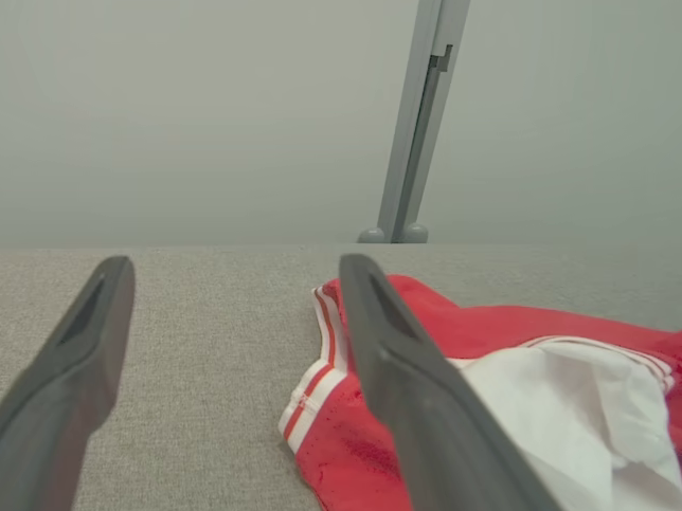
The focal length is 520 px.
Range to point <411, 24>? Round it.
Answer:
Approx. 67 cm.
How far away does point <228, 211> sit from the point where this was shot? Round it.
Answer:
Approx. 73 cm.
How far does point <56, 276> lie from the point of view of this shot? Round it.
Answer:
Approx. 37 cm.
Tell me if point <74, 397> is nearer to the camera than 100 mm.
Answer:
Yes.
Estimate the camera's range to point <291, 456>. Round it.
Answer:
Approx. 25 cm.
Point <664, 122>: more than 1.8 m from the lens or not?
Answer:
No.
